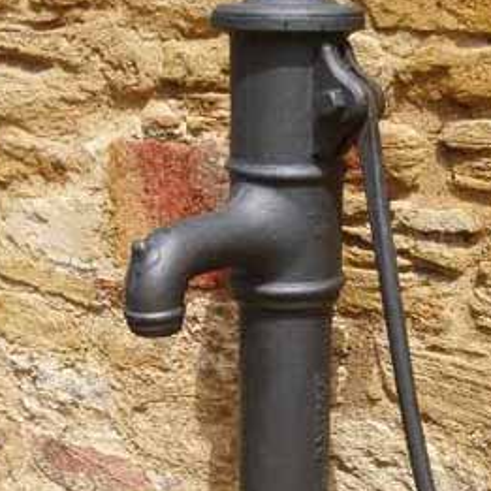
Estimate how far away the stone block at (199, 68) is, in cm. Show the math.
Endpoints: (161, 63), (228, 63)
Real size ≈ 12.9 cm
Apparent size = 228 − 161 = 67 px
Focal length ≈ 1140 px
Depth = focal length × real size ÷ apparent size = 1140 × 12.9 ÷ 67 = 219.5 cm
